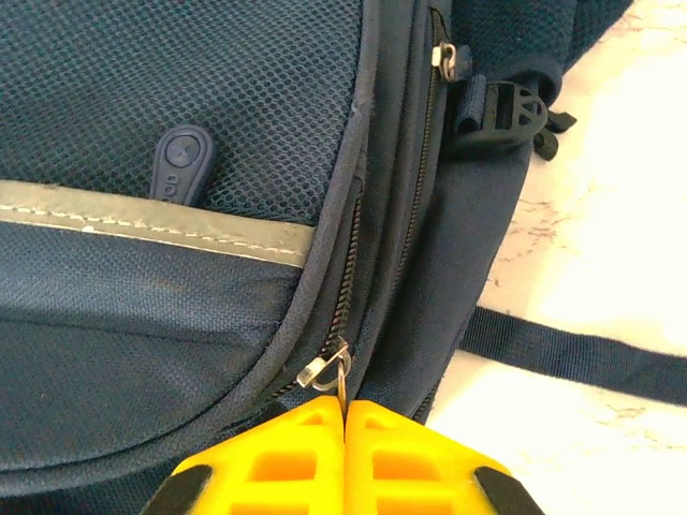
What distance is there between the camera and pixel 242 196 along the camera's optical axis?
0.088m

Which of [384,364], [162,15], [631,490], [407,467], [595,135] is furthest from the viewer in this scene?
[595,135]

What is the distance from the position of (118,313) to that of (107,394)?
16 mm

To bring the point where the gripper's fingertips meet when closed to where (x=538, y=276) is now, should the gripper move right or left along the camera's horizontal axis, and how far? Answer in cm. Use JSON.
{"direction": "right", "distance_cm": 9.7}

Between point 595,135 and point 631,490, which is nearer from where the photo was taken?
point 631,490

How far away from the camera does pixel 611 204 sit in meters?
0.220

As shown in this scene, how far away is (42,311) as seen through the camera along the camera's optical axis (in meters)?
0.083

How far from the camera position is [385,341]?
14.7 centimetres

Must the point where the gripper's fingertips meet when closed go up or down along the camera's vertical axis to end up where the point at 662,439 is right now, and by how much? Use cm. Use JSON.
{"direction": "down", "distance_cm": 4.7}

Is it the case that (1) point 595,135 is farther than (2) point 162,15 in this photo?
Yes

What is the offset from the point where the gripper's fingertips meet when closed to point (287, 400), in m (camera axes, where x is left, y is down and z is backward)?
(0.013, -0.004, -0.002)

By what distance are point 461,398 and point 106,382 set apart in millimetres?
158

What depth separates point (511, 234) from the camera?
21.6cm

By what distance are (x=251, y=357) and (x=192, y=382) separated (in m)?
0.013

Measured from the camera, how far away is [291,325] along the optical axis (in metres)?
0.085

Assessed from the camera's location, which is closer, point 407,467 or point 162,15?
point 407,467

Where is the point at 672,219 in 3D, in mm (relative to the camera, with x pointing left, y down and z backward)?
(-172, -22, -219)

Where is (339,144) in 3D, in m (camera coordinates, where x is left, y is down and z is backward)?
(0.001, -0.026, -0.093)

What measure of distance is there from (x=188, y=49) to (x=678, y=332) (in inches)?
9.59

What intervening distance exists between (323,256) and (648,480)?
8.02 inches

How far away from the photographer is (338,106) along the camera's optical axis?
0.094m

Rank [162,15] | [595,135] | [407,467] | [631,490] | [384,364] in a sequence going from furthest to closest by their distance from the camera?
[595,135]
[631,490]
[384,364]
[162,15]
[407,467]

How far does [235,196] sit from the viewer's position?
0.288 feet

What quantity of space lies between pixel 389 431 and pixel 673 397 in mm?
194

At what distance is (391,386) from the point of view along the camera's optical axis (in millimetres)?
145

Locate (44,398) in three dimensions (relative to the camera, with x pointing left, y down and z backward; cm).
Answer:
(6.0, 2.7, -8.3)

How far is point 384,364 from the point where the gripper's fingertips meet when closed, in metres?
0.054
